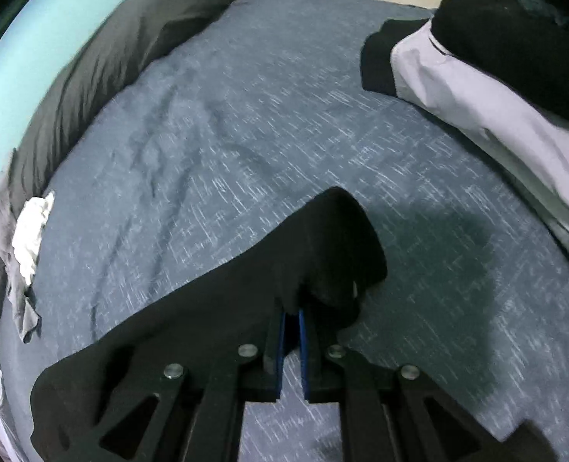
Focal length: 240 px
Input: Roughly how far is the sleeve located at x=330, y=245 from the blue bedspread located at x=252, y=114 in the actual scene? No need to be exact. Don't use digits.
Output: eighteen centimetres
Input: between the spot at x=367, y=415 and the sleeve located at x=330, y=245 which is further from camera
Output: the sleeve located at x=330, y=245
Input: How far back from the lens is the blue bedspread located at x=252, y=114? No need to be exact. Don't use digits.
Output: twenty-two centimetres
Input: Which is farther away in this picture, the spot at x=155, y=163 or the spot at x=451, y=170?
Output: the spot at x=155, y=163
Input: Depth estimate for the spot at x=118, y=246, please. No need to be exact. Don't use digits.
Output: twenty-two centimetres
Input: For the spot at x=117, y=139 and the spot at x=388, y=312, how much farther from the camera is the first? No need to be exact. Don't use digits.
Output: nineteen centimetres
Input: Let me know the depth of the spot at x=457, y=216. No need to be exact. Don't use digits.
Output: twelve centimetres
